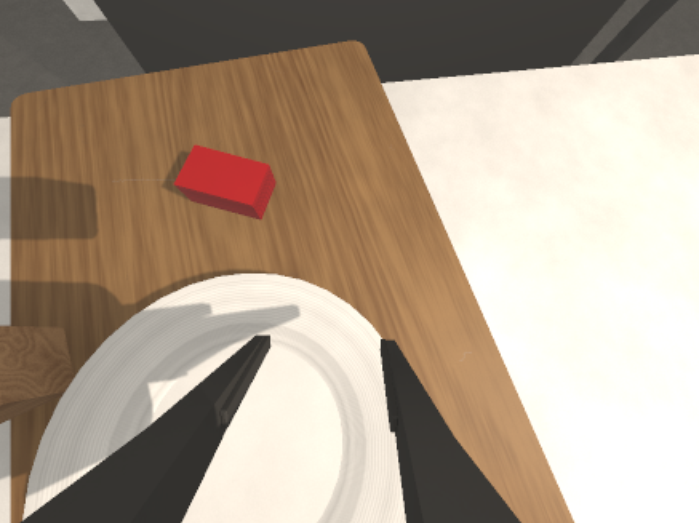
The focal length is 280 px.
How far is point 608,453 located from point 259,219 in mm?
239

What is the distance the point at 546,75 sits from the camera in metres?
0.223

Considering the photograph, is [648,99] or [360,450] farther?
[648,99]

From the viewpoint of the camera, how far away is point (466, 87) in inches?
8.48

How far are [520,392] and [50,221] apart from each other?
0.949ft

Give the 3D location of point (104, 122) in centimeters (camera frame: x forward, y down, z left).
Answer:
(18.9, -9.3, 16.1)

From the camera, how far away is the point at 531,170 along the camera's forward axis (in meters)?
0.198

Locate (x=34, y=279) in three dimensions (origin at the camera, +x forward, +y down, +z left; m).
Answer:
(0.162, 0.009, 0.172)

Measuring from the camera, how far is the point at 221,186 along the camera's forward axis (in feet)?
0.521

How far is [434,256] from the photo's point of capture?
0.577ft

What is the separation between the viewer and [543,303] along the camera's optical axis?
174 millimetres

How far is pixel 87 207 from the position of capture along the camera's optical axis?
174 mm

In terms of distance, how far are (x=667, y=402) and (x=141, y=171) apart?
13.72 inches

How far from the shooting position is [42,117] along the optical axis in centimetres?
18.8

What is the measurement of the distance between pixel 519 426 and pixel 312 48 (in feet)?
0.951

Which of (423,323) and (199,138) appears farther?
(199,138)

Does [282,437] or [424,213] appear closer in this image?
[282,437]
